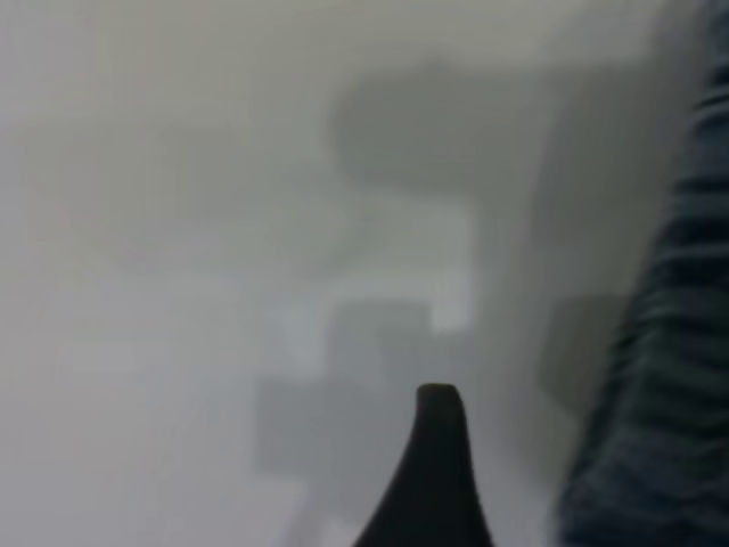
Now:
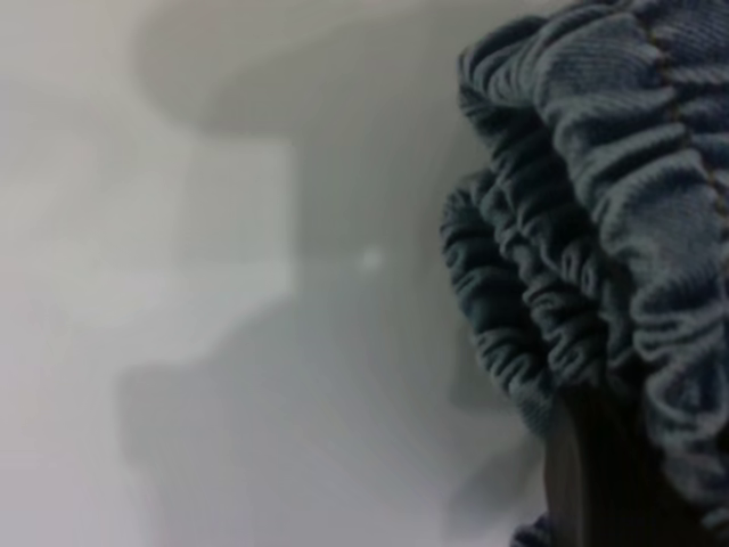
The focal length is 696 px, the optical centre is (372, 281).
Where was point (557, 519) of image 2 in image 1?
on the gripper
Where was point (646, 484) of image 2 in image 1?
on the gripper
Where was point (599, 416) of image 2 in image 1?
on the gripper
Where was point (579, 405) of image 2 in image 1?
on the gripper
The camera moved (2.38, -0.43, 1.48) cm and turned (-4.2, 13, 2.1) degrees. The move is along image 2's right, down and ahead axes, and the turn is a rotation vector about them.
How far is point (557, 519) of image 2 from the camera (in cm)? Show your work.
In image 1: it moves with the camera, so can't triangulate
Depth: about 11.9 cm
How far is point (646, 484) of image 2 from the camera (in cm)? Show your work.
In image 1: it moves with the camera, so can't triangulate
Depth: about 9.4 cm
